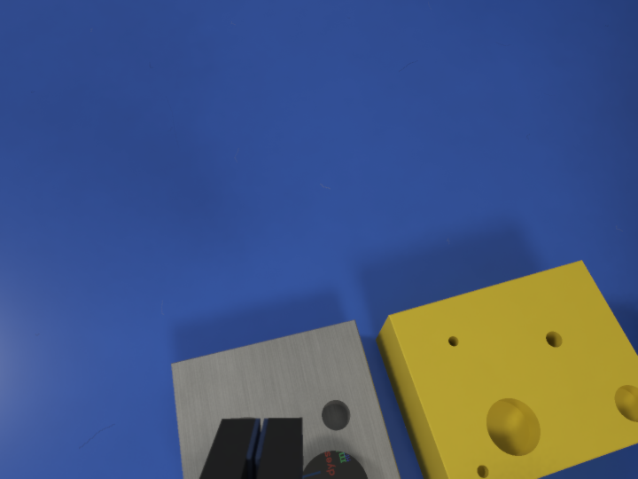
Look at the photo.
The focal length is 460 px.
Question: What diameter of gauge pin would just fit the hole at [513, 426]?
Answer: 23 millimeters

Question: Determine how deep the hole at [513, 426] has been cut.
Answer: 11 millimeters

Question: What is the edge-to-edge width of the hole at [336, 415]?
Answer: 13 millimeters

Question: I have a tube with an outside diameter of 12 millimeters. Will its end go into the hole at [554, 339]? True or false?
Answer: false

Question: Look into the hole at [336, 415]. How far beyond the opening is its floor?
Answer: 17 millimeters

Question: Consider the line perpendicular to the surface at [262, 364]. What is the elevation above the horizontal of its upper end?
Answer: 90 degrees

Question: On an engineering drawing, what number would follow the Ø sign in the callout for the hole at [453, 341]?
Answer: 5 millimeters

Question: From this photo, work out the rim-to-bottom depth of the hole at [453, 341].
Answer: 9 millimeters

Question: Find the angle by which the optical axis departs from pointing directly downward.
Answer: 26 degrees

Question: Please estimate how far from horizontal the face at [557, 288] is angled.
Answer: 0 degrees

